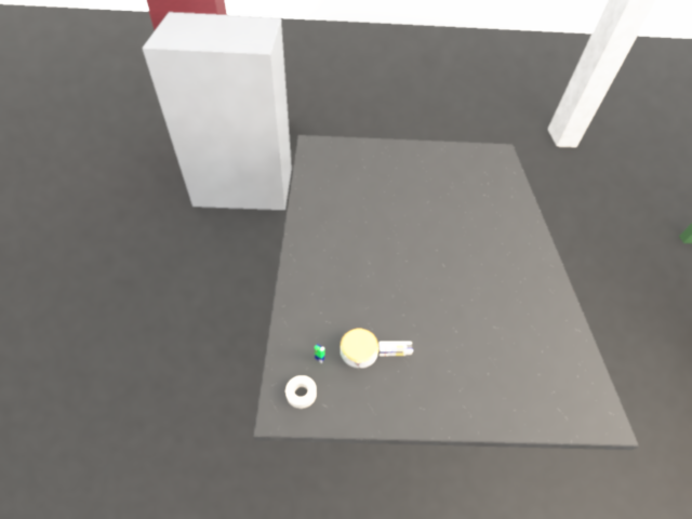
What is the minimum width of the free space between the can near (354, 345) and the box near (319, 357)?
4.0 cm.

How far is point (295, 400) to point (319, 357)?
10.8 cm.

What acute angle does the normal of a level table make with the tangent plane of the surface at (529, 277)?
90 deg.

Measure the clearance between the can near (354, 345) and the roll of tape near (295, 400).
8.8 cm.

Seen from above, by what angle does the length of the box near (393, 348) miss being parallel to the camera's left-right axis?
2 deg.

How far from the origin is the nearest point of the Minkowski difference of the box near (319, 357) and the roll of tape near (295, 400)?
5.1 cm.

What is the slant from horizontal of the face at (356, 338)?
0 deg.

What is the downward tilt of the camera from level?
50 deg.

